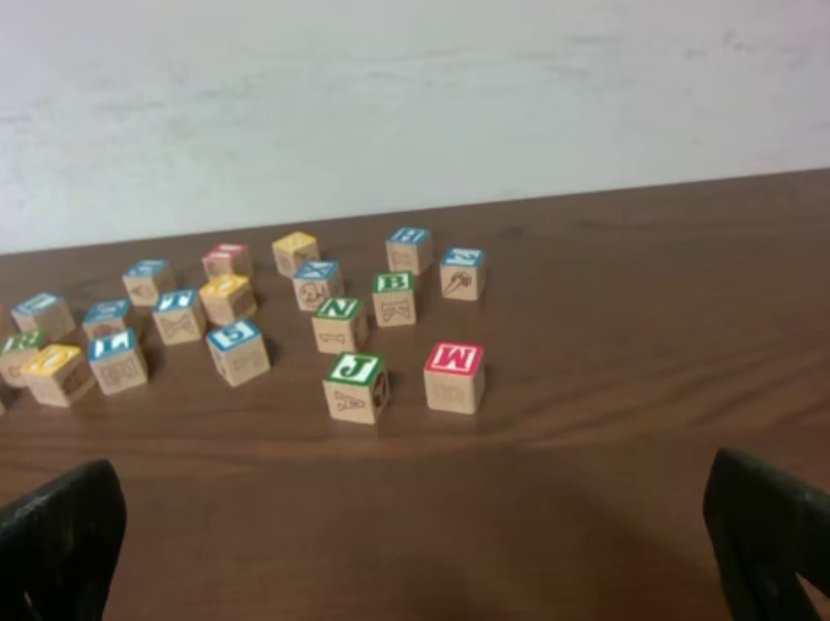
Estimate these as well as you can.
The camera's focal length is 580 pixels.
Q1. How broad is the blue-faced cube located at x=463, y=265 (centimetres)? Tell me briefly.
A1. About 3.4 cm.

Q2. What depth would a depth sensor at the camera report for the blue-faced cube located at x=463, y=265 (centimetres)? Tell me briefly.
A2. Roughly 43.8 cm.

